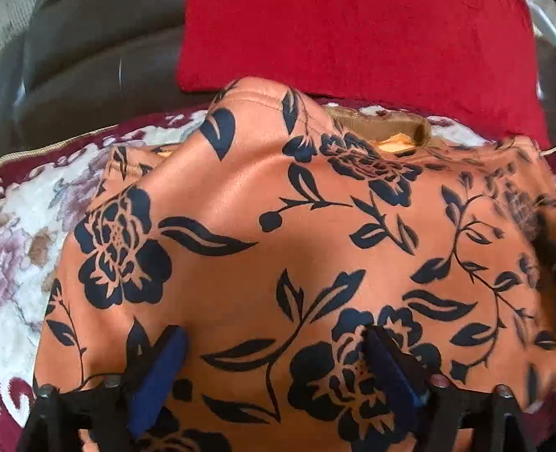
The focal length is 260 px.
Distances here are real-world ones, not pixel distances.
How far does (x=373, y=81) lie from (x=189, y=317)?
0.421 metres

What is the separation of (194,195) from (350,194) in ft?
0.267

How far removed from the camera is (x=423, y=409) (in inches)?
2.20

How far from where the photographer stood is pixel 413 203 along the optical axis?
0.137m

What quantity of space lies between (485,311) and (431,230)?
0.059 m

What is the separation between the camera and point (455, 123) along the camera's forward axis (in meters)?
0.286

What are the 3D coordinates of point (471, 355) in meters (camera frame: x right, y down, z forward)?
(0.102, 0.063, 0.091)

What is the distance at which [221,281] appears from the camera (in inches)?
4.37

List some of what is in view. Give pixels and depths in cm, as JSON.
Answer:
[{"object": "orange garment", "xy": [275, 223], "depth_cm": 12.2}]

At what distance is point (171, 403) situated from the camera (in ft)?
0.282

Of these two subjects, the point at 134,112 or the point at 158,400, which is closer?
the point at 158,400

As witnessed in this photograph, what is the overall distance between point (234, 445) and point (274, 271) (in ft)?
0.266

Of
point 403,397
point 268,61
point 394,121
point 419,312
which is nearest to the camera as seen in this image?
point 403,397

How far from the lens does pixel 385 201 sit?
0.136 meters

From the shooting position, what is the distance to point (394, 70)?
341 mm

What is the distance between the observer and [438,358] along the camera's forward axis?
0.094 m

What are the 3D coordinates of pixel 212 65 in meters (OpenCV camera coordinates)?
(-0.097, -0.247, 0.324)

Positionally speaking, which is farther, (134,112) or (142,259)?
(134,112)
